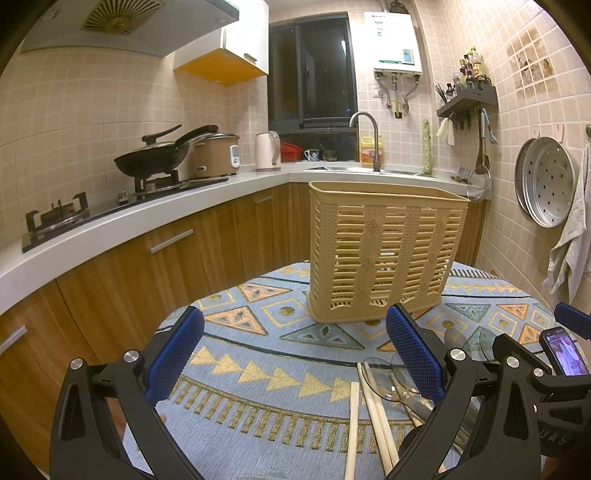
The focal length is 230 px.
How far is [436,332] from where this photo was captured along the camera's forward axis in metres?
0.213

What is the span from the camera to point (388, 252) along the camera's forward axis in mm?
213

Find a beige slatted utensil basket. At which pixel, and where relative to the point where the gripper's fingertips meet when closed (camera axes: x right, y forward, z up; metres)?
(381,255), offset (0.085, 0.085, 0.024)

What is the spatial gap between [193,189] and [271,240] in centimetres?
49.3

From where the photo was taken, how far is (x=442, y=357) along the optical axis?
60mm

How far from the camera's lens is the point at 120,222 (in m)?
0.335

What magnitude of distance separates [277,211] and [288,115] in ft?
3.329

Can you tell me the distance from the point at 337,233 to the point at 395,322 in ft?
0.397

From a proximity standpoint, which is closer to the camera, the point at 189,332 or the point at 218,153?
the point at 189,332

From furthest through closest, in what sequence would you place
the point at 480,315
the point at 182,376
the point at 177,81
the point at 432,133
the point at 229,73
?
the point at 432,133, the point at 229,73, the point at 177,81, the point at 480,315, the point at 182,376

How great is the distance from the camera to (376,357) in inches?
7.65

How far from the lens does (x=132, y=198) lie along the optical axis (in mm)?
535

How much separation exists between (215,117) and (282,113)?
22.02 inches

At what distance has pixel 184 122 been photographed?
1.057m

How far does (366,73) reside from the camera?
1.209 meters

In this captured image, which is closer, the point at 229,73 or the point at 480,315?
the point at 480,315

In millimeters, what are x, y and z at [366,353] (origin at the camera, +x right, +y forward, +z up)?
(71, 200, -108)

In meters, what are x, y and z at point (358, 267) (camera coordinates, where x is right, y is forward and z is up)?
(0.062, 0.219, -0.023)
